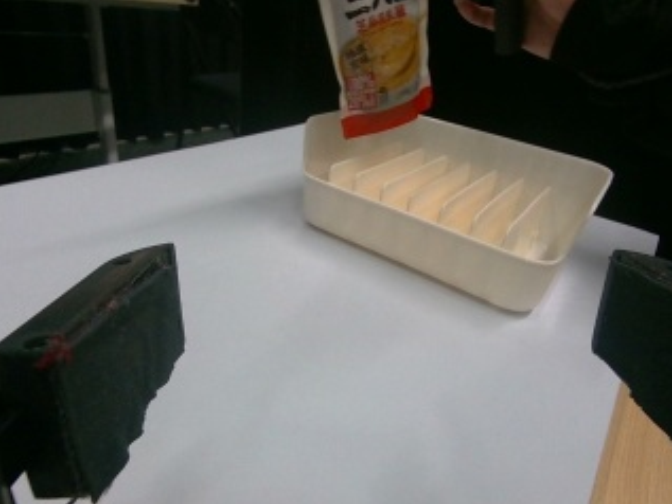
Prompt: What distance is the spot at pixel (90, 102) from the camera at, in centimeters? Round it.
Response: 177 cm

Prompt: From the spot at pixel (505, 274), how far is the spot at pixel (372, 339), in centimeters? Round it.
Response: 11 cm

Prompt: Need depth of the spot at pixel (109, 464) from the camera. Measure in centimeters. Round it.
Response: 7 cm

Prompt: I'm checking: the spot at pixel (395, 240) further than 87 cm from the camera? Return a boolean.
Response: false

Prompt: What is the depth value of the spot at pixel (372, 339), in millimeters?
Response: 293 mm

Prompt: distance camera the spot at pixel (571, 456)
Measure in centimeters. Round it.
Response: 23 cm

